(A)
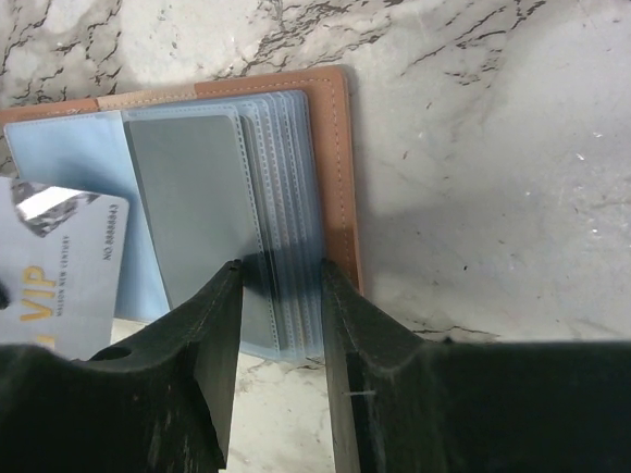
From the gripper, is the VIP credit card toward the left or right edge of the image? left
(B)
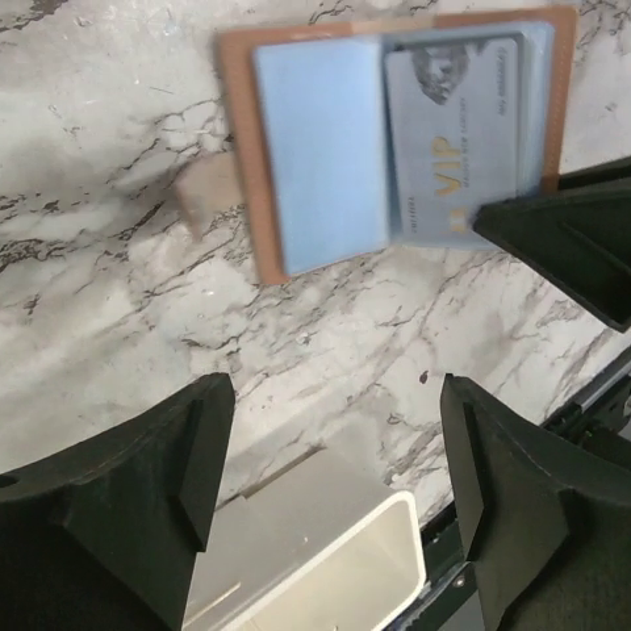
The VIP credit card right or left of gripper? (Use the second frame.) right
